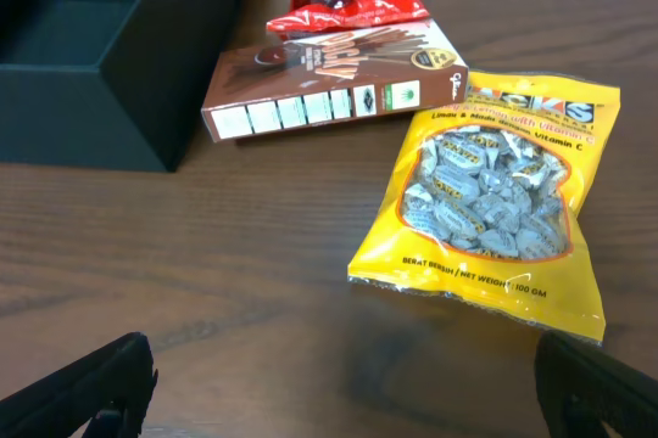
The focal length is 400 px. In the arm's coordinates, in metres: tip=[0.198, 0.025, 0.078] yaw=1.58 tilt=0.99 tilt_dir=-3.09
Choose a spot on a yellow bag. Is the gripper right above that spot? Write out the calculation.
Yellow bag: pixel (475, 239)
Where the gripper would land: (352, 407)
Error right in the image ≈ 0.058 m
Error up in the image ≈ 0.065 m
Image right, in the arm's axes = (cos(yaw), sin(yaw)) = (cos(1.58), sin(1.58)) = (-0.009, 1.000)
Image up, in the arm's axes = (-sin(yaw), cos(yaw)) = (-1.000, -0.009)
Move = error right × image right + error up × image up = 0.058 × (-0.009, 1.000) + 0.065 × (-1.000, -0.009) = (-0.066, 0.057) m
New position = tip + move = (0.198, 0.025) + (-0.066, 0.057) = (0.132, 0.082) m
Length of the move = √((-0.066)² + 0.057²) = 0.087 m
Lined up (within 0.02 m)? 0.087 ≥ 0.02, so no
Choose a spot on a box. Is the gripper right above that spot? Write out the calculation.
Box: pixel (343, 77)
Where the gripper would land: (352, 407)
Error right in the image ≈ -0.001 m
Error up in the image ≈ 0.161 m
Image right, in the arm's axes = (cos(yaw), sin(yaw)) = (cos(1.58), sin(1.58)) = (-0.009, 1.000)
Image up, in the arm's axes = (-sin(yaw), cos(yaw)) = (-1.000, -0.009)
Move = error right × image right + error up × image up = -0.001 × (-0.009, 1.000) + 0.161 × (-1.000, -0.009) = (-0.161, -0.002) m
New position = tip + move = (0.198, 0.025) + (-0.161, -0.002) = (0.037, 0.023) m
Length of the move = √((-0.161)² + (-0.002)²) = 0.161 m
Lined up (within 0.02 m)? 0.161 ≥ 0.02, so no
